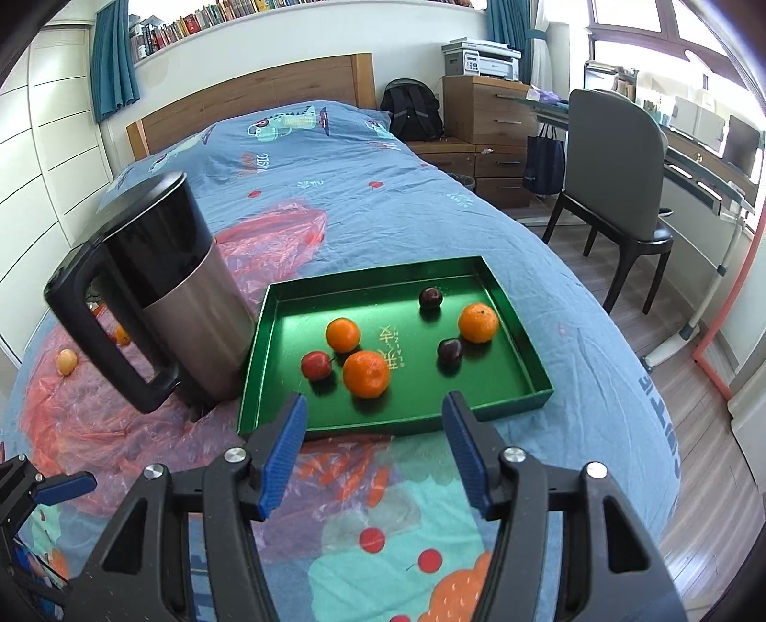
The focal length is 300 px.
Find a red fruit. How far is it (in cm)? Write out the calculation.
Pixel: (316, 365)
Opposite edges: (300, 369), (331, 363)
Size in pixels = sqrt((331 - 300)**2 + (369 - 363)**2) = 32 px
Actual size ~ 3.3 cm
Depth = focal length * actual size / size in pixels = 300 * 3.3 / 32 = 30.9 cm
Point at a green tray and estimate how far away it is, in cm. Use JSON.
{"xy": [536, 378], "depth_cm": 26.3}
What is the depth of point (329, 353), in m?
0.333
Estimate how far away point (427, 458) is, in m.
0.234
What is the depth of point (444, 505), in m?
0.205
